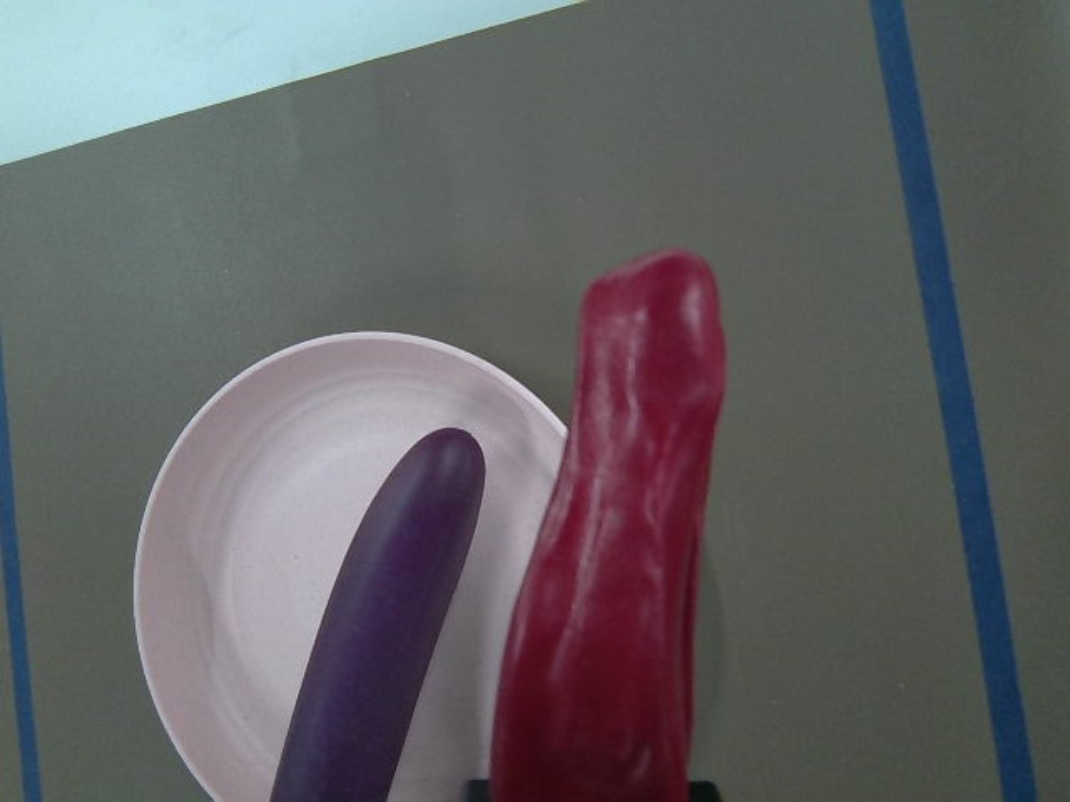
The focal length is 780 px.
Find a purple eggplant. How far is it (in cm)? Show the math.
Location: (403, 563)
Edges: (329, 603), (435, 638)
Size in the image = sqrt((435 - 329)^2 + (638 - 603)^2) = 112 px
True size: about 4.0 cm
Depth = focal length * true size / size in the image = 780 * 4.0 / 112 = 27.9 cm
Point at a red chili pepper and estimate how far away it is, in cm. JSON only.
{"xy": [592, 717], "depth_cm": 13.9}
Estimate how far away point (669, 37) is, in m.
0.29
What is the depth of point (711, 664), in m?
0.28
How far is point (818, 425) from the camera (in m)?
0.27
